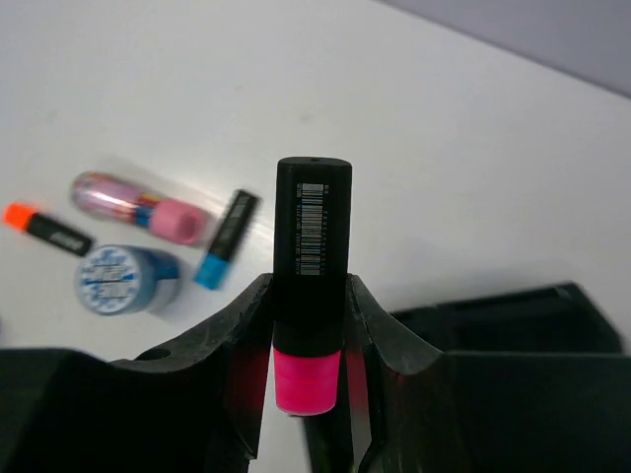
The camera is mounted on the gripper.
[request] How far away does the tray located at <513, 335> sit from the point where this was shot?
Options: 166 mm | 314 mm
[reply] 314 mm
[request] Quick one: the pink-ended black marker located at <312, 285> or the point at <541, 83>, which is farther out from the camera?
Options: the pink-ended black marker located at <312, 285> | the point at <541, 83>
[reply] the point at <541, 83>
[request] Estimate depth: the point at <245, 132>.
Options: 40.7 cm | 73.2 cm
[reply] 40.7 cm
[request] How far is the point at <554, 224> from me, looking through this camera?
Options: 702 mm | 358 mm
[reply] 358 mm
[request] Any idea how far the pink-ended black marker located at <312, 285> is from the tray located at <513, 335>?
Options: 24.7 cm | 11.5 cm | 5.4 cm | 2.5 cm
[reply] 24.7 cm
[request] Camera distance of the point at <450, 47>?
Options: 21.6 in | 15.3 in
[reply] 15.3 in
